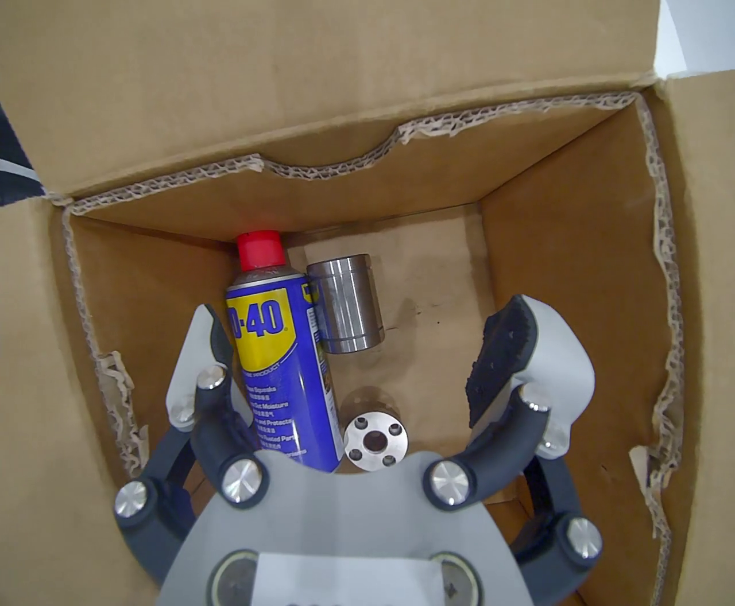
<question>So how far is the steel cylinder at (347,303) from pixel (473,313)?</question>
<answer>12.3 cm</answer>
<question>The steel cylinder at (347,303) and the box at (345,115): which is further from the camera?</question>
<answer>The steel cylinder</answer>
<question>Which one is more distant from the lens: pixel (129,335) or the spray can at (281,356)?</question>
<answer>The spray can at (281,356)</answer>
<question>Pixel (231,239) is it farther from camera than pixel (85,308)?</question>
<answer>Yes</answer>
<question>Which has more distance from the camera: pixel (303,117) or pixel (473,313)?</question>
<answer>Pixel (473,313)</answer>
